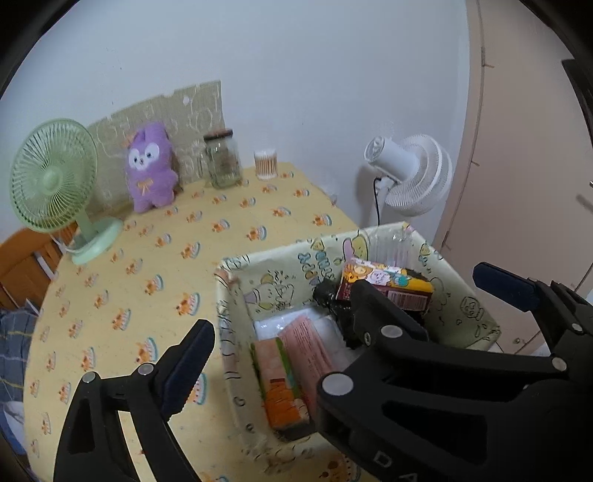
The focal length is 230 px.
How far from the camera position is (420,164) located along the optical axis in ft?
1.930

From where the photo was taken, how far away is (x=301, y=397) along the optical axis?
145 millimetres

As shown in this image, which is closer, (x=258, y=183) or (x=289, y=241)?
(x=289, y=241)

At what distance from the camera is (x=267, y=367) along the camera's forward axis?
15.4cm

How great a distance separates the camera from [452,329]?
0.169 meters

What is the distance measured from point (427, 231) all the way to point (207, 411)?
1.321 meters

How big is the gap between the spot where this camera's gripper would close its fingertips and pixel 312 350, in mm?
52

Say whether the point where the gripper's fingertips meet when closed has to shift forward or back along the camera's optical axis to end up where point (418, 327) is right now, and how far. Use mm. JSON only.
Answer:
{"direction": "back", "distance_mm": 64}

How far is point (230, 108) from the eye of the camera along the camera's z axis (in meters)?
0.498

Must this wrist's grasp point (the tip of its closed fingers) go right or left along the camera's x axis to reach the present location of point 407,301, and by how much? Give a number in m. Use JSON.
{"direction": "right", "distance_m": 0.079}

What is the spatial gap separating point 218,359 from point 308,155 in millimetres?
643

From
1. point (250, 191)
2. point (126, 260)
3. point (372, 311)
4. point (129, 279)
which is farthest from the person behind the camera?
point (250, 191)

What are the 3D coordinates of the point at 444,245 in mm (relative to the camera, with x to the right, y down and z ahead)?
(842, -79, 1129)

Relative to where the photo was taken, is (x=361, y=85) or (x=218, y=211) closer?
(x=218, y=211)

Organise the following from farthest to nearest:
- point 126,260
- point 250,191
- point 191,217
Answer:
1. point 250,191
2. point 191,217
3. point 126,260

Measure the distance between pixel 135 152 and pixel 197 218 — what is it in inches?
10.33

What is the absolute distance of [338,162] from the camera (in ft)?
2.393

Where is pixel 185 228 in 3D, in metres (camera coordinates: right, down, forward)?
(-0.223, -0.061, 0.409)

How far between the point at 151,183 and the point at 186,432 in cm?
51.2

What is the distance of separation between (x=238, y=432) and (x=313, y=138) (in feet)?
2.385

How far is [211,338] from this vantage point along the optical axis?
0.332 ft

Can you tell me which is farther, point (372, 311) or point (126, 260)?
point (126, 260)

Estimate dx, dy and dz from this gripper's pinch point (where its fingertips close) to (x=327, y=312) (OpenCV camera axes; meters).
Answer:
(0.031, 0.022, 0.111)

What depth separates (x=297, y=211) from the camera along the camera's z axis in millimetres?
429

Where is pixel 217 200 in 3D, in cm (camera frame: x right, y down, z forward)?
(-18.6, -13.5, 48.7)

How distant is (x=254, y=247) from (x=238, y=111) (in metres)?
0.425

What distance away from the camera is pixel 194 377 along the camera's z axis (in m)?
0.079
